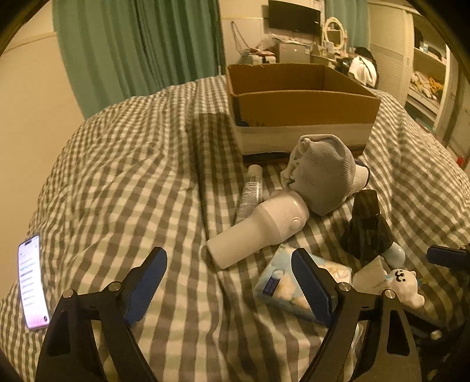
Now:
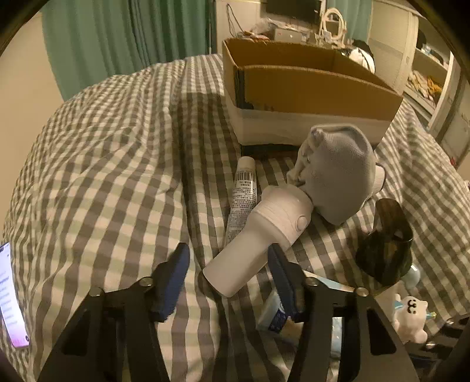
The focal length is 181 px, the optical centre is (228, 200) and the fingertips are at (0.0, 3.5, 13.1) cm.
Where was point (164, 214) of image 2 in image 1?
[185, 205]
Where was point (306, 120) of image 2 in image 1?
[295, 131]
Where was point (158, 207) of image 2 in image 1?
[180, 200]
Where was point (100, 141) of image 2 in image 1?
[130, 152]
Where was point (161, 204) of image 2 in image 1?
[182, 198]
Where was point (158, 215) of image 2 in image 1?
[180, 205]
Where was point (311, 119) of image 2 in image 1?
[300, 129]
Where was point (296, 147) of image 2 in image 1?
[288, 154]
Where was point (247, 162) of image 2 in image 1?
[255, 169]
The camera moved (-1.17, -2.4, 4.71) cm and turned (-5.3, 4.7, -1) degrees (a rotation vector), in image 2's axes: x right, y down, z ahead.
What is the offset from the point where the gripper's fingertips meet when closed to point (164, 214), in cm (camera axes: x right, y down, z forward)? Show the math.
In image 1: (185, 205)
Lens distortion: small
With the camera's turn undone = (185, 205) rotated by (5.3, -4.7, 1) degrees = (169, 187)
Shift in y = 187 - 214 = -27 px
Pixels from centre = 187 - 200 = -13 px
Depth = (focal length * move down - pixels from centre * move ahead) / shift = (181 * (-2.4) - (-13) * 4.71) / (-27) = (-434.4 - (-61.23)) / (-27) = -373.17 / (-27) = 13.8 cm
Right of the camera ≈ -5.1 cm
Down from the camera ≈ 1.1 cm
From the fingertips = (right, down, depth) - fingertips = (-5.1, 1.1, 13.8) - (0.0, 3.5, 13.1) = (-5.1, -2.4, 0.7) cm
Between the fingers? no
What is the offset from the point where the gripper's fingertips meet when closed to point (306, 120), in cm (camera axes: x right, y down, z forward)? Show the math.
In image 1: (295, 131)
Lens distortion: too large to triangulate
Depth ≈ 15.2 cm
Right of the camera ≈ 7.7 cm
Down from the camera ≈ -7.8 cm
From the fingertips = (right, down, depth) - fingertips = (7.7, -7.8, 15.2) - (0.0, 3.5, 13.1) = (7.7, -11.3, 2.1) cm
Between the fingers? no
